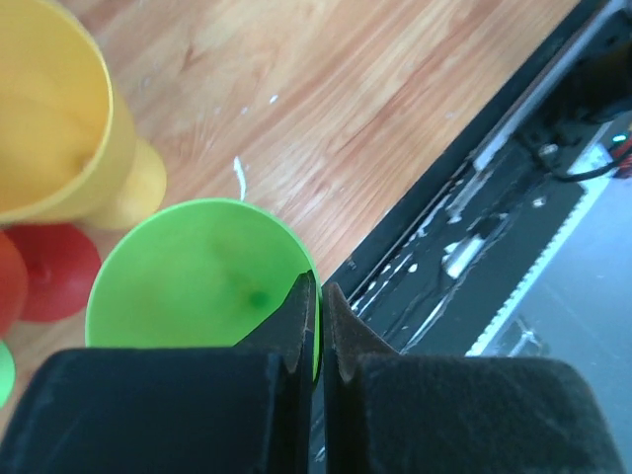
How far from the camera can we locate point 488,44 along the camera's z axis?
1.215 feet

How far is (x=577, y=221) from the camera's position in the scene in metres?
0.40

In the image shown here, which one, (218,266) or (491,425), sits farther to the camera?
(218,266)

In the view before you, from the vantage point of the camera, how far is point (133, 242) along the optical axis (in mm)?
141

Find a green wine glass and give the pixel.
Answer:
(193, 281)

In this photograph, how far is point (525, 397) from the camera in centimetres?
3.2

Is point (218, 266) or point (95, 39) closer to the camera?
point (218, 266)

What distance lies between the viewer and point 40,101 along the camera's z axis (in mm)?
199

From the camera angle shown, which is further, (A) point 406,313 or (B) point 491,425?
(A) point 406,313

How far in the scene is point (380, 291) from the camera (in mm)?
342

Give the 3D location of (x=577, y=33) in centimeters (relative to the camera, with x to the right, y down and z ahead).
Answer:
(26.9, -21.9, 40.1)

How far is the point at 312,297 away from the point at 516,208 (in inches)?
12.80

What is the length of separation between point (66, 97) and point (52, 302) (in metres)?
0.15

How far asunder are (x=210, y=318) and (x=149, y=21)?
0.25 m

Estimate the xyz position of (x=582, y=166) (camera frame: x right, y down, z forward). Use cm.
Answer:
(27.1, -7.7, 39.7)

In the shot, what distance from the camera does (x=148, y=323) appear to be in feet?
0.51

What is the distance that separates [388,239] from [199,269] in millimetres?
215

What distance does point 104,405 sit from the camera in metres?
0.03
